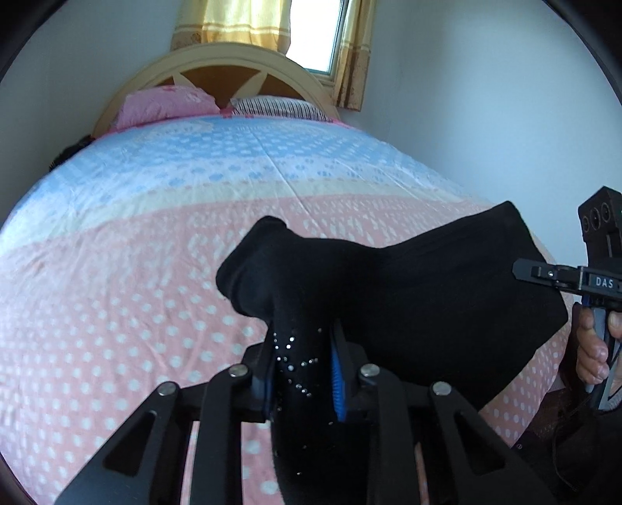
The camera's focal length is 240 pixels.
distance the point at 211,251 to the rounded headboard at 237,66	161.8 cm
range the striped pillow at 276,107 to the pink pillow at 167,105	64.1 cm
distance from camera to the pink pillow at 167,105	86.1 cm
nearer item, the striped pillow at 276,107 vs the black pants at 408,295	The black pants
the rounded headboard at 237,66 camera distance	113.0 cm
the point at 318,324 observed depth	11.0 cm
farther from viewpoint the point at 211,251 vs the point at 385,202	The point at 385,202
